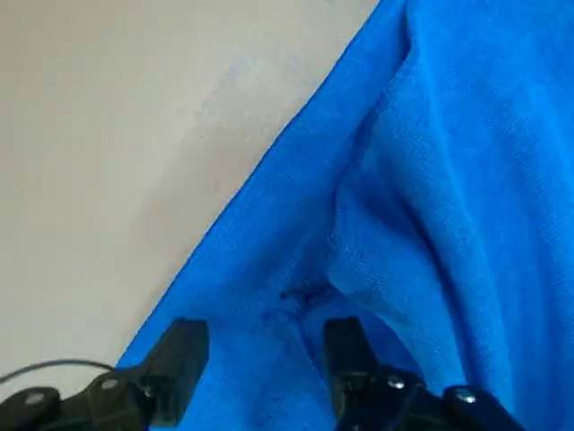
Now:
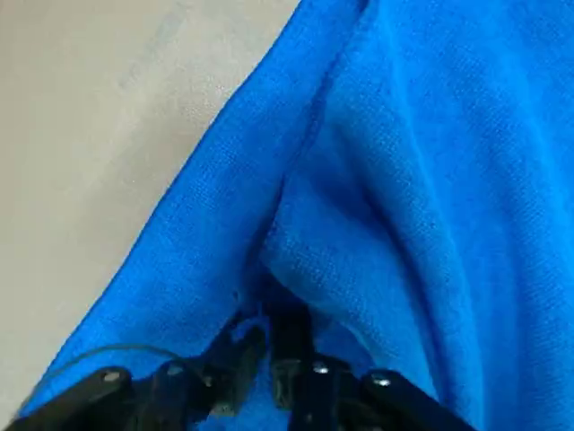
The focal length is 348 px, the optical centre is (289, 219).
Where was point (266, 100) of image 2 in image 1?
[318, 126]
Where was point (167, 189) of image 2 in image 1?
[229, 202]
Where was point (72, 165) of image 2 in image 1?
[152, 179]
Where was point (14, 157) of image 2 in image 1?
[108, 172]
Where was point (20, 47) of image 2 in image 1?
[120, 84]
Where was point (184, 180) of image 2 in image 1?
[245, 193]
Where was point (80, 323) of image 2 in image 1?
[150, 314]
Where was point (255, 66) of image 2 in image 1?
[308, 98]
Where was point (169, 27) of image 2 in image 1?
[238, 66]
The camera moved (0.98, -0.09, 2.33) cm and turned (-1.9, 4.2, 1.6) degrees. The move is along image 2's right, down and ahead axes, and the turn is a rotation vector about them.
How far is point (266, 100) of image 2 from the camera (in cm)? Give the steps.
Match in image 1: (318, 126)
Lens distortion: small
With the camera's turn undone = (318, 126) rotated by (1.9, -4.2, -1.6) degrees = (290, 113)
Parallax in x = 290 - 266 = 24 px
Pixels from centre = 290 - 289 = 1 px
Depth = (focal length × move right - pixels from centre × move ahead) / parallax = (348 × 0.98 - 1 × 2.33) / 24 = (341.04 - 2.33) / 24 = 338.71 / 24 = 14.1 cm
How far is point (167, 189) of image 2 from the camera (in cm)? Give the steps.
Match in image 1: (229, 202)
Lens distortion: small
With the camera's turn undone = (229, 202) rotated by (1.9, -4.2, -1.6) degrees = (202, 192)
Parallax in x = 202 - 167 = 35 px
Pixels from centre = 202 - 289 = -87 px
Depth = (focal length × move right - pixels from centre × move ahead) / parallax = (348 × 0.98 - (-87) × 2.33) / 35 = (341.04 - (-202.71)) / 35 = 543.75 / 35 = 15.5 cm
